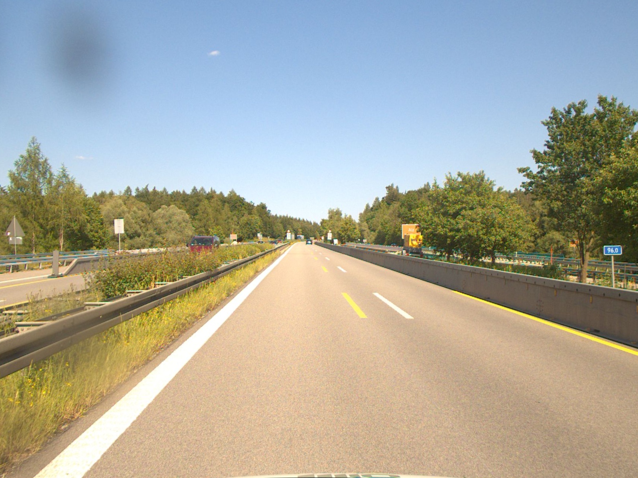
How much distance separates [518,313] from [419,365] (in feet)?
21.0

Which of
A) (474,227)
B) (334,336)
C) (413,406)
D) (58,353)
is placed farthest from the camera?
(474,227)

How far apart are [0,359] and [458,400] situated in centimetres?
402

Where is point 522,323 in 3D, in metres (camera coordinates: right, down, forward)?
(3.72, 1.48, 11.78)

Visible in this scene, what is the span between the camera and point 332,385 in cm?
672

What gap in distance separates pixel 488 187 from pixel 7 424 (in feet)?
143

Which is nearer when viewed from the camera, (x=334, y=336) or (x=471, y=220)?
(x=334, y=336)

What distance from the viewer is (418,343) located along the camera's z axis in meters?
9.54

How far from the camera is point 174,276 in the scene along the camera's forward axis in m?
13.7

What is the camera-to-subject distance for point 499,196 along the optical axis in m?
44.7

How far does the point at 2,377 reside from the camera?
484 cm

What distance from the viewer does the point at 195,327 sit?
36.1 feet

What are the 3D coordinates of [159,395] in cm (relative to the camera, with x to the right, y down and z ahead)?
(-157, 148, 635)

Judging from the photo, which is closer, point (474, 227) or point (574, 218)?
point (574, 218)

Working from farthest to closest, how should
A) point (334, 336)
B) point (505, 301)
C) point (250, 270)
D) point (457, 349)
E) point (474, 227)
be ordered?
point (474, 227) → point (250, 270) → point (505, 301) → point (334, 336) → point (457, 349)

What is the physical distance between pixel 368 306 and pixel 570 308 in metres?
4.39

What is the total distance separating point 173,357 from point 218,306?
20.7 ft

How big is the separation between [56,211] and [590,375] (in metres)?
56.9

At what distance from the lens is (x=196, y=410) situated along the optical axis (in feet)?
19.0

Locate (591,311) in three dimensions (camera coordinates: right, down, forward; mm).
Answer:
(4712, 1197, 11160)

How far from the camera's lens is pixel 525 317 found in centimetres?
1270

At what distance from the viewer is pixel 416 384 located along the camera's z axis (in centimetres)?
682

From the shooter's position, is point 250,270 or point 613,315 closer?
point 613,315
